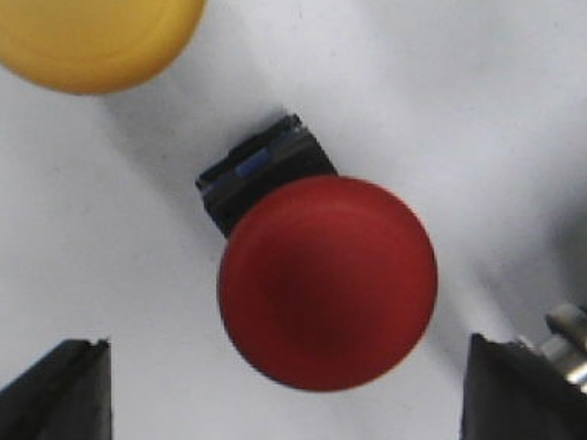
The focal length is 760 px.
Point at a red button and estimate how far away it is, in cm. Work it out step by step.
Position in the image: (328, 269)
Edges: (218, 283), (436, 283)
Apparent size = 436 - 218 = 218 px
True size: about 3.7 cm
Distance from the camera = focal length * true size / apparent size = 760 * 3.7 / 218 = 12.9 cm
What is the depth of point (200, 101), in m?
0.191
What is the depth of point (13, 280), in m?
0.195
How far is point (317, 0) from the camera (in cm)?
18.9
